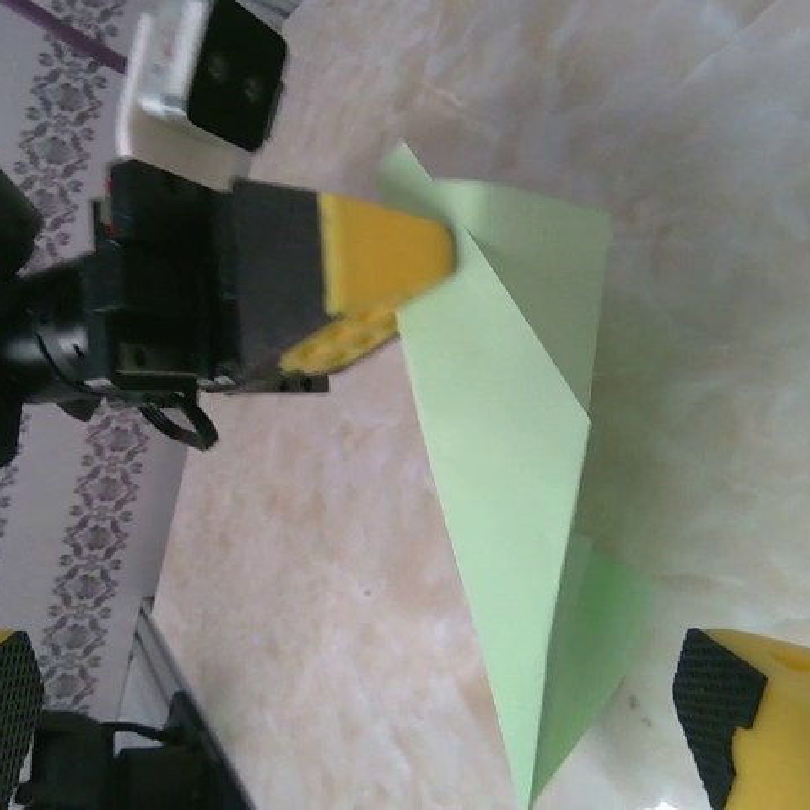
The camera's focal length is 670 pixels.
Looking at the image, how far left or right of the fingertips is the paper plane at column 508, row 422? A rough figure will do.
4 cm to the right.
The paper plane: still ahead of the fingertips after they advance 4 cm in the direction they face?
Yes.
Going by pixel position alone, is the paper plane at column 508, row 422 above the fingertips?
Yes.
